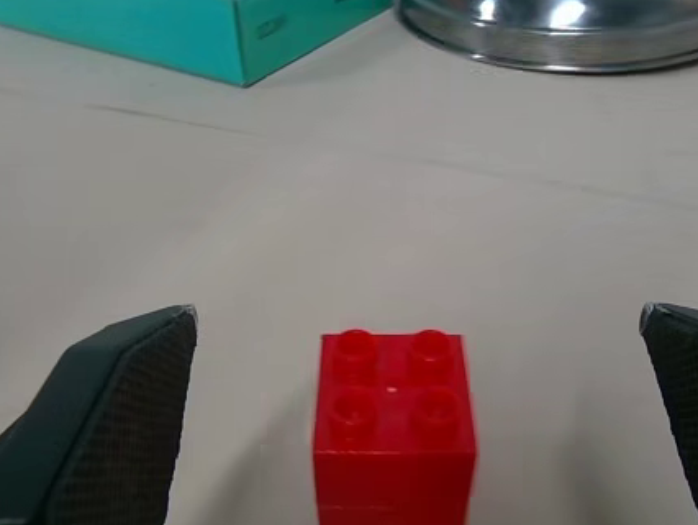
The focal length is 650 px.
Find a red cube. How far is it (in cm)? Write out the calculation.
Pixel: (395, 438)
Opposite edges: (312, 441), (475, 441)
Apparent span = 475 − 312 = 163 px
True span ≈ 2.8 cm
Depth = focal length × true span / apparent span = 650 × 2.8 / 163 = 11.2 cm
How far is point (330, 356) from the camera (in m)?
0.127
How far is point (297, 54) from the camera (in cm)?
34.4
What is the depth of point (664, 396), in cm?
9.4
